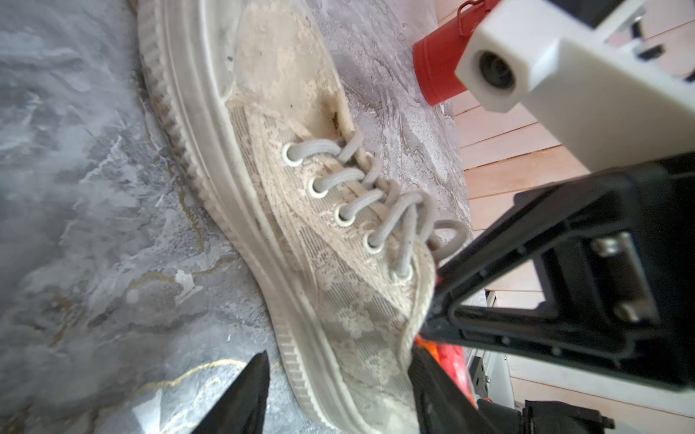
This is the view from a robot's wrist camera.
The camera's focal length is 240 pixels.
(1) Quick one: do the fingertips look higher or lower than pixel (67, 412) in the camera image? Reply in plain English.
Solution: In the camera image, the fingertips appear higher than pixel (67, 412).
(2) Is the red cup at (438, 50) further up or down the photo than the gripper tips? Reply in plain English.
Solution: In the photo, the red cup at (438, 50) appears further up.
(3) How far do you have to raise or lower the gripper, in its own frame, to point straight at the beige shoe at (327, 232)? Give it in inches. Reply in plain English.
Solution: The gripper's vertical error to the beige shoe at (327, 232), expressed in its own frame, is 1.6 in up.
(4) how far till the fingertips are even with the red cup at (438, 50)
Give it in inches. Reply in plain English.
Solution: Counting only the direction the gripper points, the red cup at (438, 50) is ahead of the jaw tips by 12.8 in.
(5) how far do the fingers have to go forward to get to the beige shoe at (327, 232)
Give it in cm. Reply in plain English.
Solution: Ignoring sideways offset, the beige shoe at (327, 232) is ahead of the fingertips along the gripper's pointing direction by 2.0 cm.
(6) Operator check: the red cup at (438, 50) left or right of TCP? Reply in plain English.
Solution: To grasp the red cup at (438, 50), the jaws have to slide right.
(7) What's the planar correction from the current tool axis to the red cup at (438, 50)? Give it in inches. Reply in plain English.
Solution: The alignment correction needed for the red cup at (438, 50) in the end effector's frame is 5.1 in right and 5.2 in up.
